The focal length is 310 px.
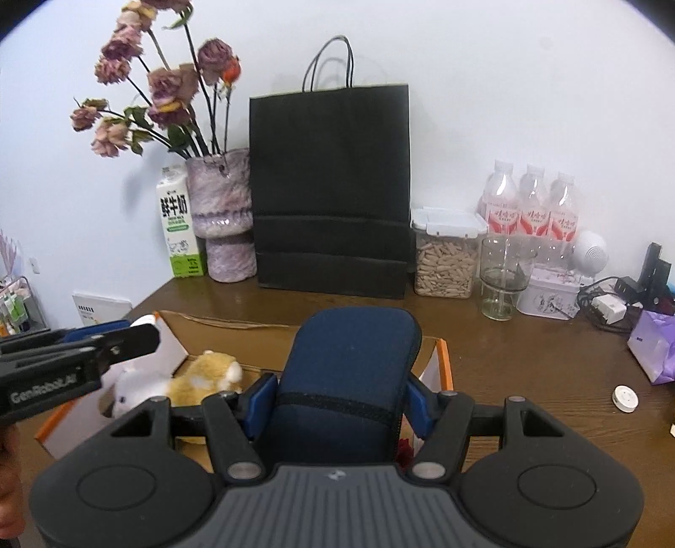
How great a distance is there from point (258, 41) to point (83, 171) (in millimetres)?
672

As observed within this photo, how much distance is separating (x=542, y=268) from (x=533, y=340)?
138mm

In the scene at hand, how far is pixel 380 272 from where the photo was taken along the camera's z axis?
1.589 ft

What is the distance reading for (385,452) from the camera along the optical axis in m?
0.108

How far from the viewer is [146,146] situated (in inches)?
23.02

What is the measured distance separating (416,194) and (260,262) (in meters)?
0.301

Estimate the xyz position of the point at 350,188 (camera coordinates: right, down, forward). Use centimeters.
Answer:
(1.8, -16.8, 43.7)

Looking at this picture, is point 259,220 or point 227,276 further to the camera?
point 227,276

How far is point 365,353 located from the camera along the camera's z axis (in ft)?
0.428

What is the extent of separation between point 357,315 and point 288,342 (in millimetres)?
189

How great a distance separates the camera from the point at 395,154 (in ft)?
1.278

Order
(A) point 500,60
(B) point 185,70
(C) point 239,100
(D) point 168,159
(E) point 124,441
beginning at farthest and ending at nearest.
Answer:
(D) point 168,159 → (C) point 239,100 → (A) point 500,60 → (B) point 185,70 → (E) point 124,441

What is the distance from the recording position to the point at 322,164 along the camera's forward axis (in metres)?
0.430

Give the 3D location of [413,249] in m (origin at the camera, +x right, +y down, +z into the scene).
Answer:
(0.116, -0.085, 0.471)

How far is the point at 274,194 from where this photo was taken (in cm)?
47.1

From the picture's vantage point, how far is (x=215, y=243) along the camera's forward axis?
0.537 metres

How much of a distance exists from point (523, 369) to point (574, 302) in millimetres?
185

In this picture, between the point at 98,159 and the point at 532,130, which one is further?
the point at 98,159

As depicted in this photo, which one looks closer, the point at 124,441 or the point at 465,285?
the point at 124,441

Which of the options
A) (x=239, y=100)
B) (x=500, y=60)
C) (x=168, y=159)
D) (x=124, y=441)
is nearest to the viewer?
(x=124, y=441)

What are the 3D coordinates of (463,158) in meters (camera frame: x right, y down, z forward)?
(0.216, -0.252, 0.471)

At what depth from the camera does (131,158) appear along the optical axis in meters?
0.608

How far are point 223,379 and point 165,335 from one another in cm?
12.7
